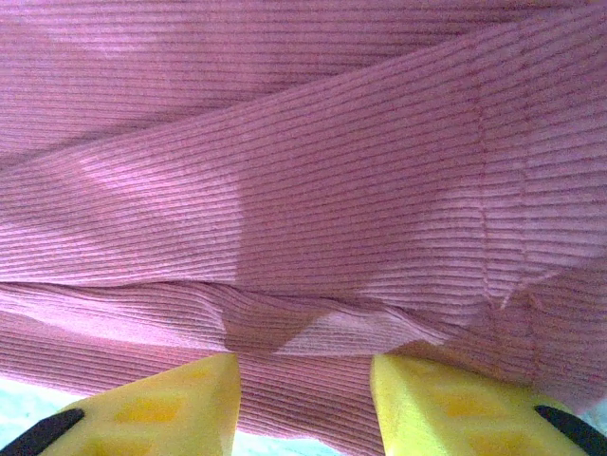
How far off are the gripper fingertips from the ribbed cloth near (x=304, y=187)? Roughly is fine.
0.05 meters
